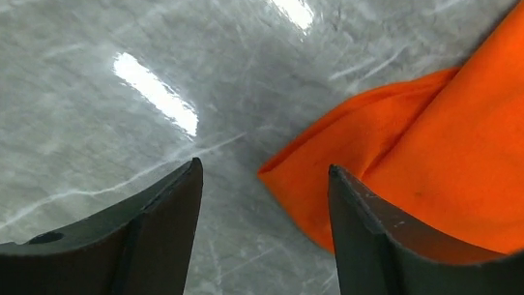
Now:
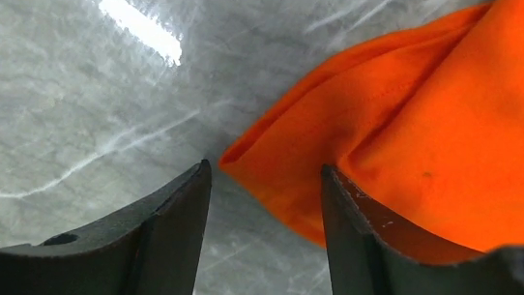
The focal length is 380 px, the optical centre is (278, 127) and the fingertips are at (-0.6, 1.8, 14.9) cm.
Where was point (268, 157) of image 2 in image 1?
[295, 172]
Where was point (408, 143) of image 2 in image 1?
[403, 168]
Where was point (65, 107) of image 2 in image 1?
[144, 123]
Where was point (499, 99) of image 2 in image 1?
[472, 136]
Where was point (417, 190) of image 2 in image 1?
[410, 206]
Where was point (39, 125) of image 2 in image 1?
[121, 135]
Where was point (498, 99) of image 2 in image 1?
[471, 136]
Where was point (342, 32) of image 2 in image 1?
[356, 81]
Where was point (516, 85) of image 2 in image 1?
[484, 126]
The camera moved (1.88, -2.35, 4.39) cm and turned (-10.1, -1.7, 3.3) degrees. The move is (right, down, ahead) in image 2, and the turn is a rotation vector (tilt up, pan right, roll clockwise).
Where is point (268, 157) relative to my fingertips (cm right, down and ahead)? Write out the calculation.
Same point in image 1: (295, 172)
Lens distortion: small
With the camera's turn undone = (295, 172) rotated by (10.1, 1.7, -3.3) degrees = (307, 103)
Disparity in y = 103 − 157 = -54 px
Pixels from centre = 103 − 127 = -24 px
Depth = (focal length × move down − pixels from centre × move ahead) / disparity = (380 × (-2.35) − (-24) × 4.39) / (-54) = (-893 − (-105.36)) / (-54) = -787.64 / (-54) = 14.6 cm
Right of the camera = (x − centre x) × depth / focal length = (268 − 278) × 14.6 / 380 = -0.4 cm
Down from the camera = (y − centre y) × depth / focal length = (157 − 127) × 14.6 / 380 = 1.2 cm
Offset = (right, down, depth) − fingertips = (-0.4, 1.2, 14.6) − (-0.6, 1.8, 14.9) = (0.2, -0.6, -0.3) cm
Would the fingertips close on that exact spot? yes
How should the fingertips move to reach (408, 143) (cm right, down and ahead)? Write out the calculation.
Same point in image 1: (403, 168)
Lens distortion: small
With the camera's turn undone = (403, 168) rotated by (10.1, 1.7, -3.3) degrees = (416, 93)
Disparity in y = 93 − 143 = -50 px
Pixels from centre = 93 − 127 = -34 px
Depth = (focal length × move down − pixels from centre × move ahead) / disparity = (380 × (-2.35) − (-34) × 4.39) / (-50) = (-893 − (-149.26)) / (-50) = -743.74 / (-50) = 14.9 cm
Right of the camera = (x − centre x) × depth / focal length = (408 − 278) × 14.9 / 380 = 5.1 cm
Down from the camera = (y − centre y) × depth / focal length = (143 − 127) × 14.9 / 380 = 0.6 cm
Offset = (right, down, depth) − fingertips = (5.1, 0.6, 14.9) − (-0.6, 1.8, 14.9) = (5.7, -1.2, 0.0) cm
Would the fingertips close on that exact spot? no
